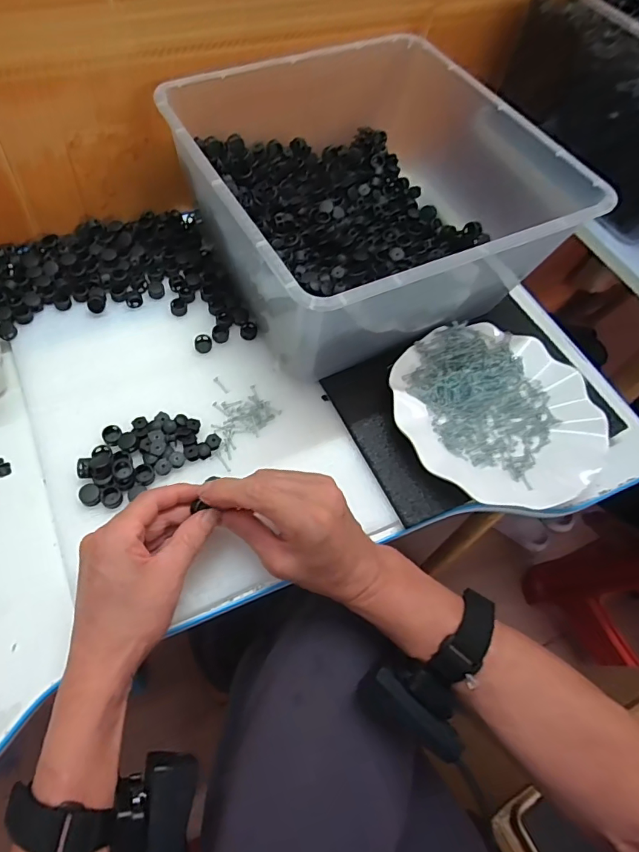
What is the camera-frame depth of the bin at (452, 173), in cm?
47.0
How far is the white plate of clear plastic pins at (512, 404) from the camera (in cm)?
43.2
